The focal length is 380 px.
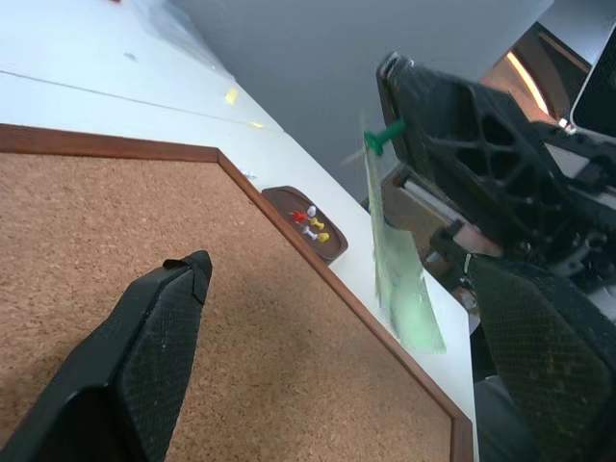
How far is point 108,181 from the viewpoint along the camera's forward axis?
7.64 inches

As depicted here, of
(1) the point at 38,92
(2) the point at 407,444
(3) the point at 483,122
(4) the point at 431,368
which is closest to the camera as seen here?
(3) the point at 483,122

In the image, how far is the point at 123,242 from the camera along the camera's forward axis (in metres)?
0.171

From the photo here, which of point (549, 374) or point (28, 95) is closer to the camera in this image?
point (549, 374)

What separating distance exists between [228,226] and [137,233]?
71mm

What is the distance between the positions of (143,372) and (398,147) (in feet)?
0.241

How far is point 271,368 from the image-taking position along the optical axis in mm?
177

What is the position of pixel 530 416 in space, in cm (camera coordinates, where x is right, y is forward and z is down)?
(4.3, 7.2, 3.5)

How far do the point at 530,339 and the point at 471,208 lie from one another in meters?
0.039

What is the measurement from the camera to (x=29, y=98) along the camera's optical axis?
0.214 metres

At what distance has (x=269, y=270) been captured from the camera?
0.240 meters

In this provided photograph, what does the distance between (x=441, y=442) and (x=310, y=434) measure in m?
0.110

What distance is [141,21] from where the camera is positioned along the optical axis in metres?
0.489

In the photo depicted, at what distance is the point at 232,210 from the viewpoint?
265 mm

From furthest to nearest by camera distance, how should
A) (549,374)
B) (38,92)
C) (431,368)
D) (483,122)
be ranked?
(431,368)
(38,92)
(483,122)
(549,374)

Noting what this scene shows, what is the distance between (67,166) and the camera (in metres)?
0.181

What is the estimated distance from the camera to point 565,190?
10.5 cm

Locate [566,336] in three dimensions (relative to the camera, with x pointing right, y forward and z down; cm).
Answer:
(4.4, 6.3, 1.7)

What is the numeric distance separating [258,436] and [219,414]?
1.8cm

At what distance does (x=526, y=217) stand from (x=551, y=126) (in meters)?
0.043

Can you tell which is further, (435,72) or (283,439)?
(283,439)

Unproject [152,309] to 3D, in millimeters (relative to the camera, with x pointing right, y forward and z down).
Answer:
(-28, 68, 14)

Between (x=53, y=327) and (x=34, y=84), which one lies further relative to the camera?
(x=34, y=84)
